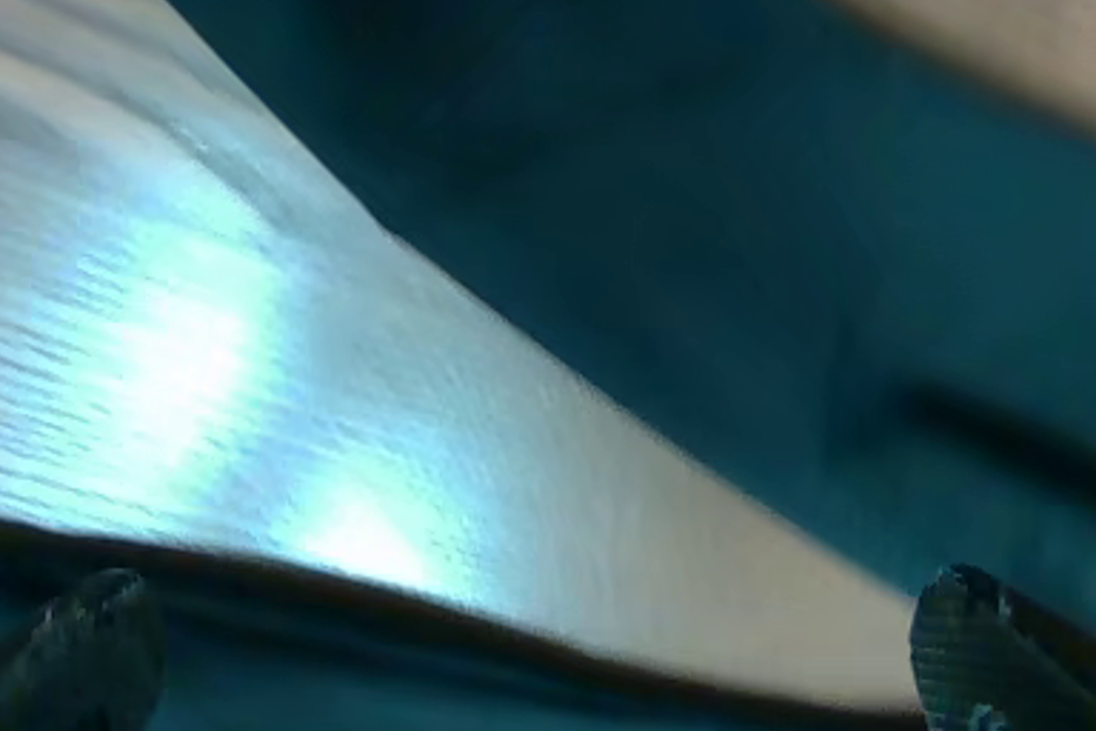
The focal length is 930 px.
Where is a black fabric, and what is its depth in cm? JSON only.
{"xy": [1063, 375], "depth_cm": 22.9}
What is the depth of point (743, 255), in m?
0.206
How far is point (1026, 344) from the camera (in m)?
0.224
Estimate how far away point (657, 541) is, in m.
0.230
